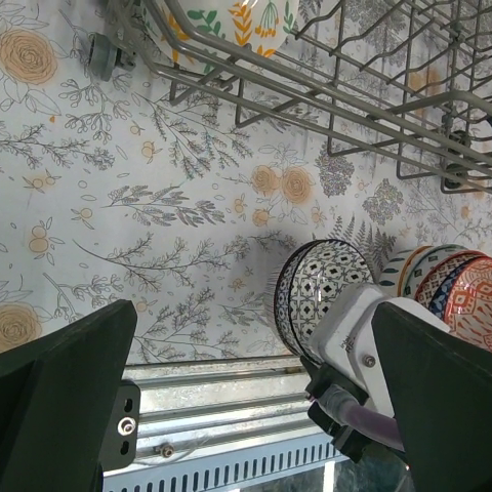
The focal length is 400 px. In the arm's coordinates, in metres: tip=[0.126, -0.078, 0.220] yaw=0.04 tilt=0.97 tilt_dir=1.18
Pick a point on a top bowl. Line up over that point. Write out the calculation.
Top bowl: pixel (260, 25)
Where the gripper would land: (118, 267)
Offset right in the picture: about 0.072 m
Offset up in the picture: about 0.172 m
Picture right, in the arm's axes = (cos(yaw), sin(yaw)) = (cos(0.04), sin(0.04)) = (0.999, 0.040)
Picture up, in the arm's axes = (-sin(yaw), cos(yaw)) = (-0.040, 0.999)
Move = offset right * picture right + offset up * picture up = 0.072 * (0.999, 0.040) + 0.172 * (-0.040, 0.999) = (0.065, 0.175) m
Target = tip + move = (0.126, -0.078) + (0.065, 0.175) = (0.191, 0.097) m
Distance to move = sqrt(0.065^2 + 0.175^2) = 0.187 m
Already lined up (within 0.02 m)? 0.187 >= 0.02, so no
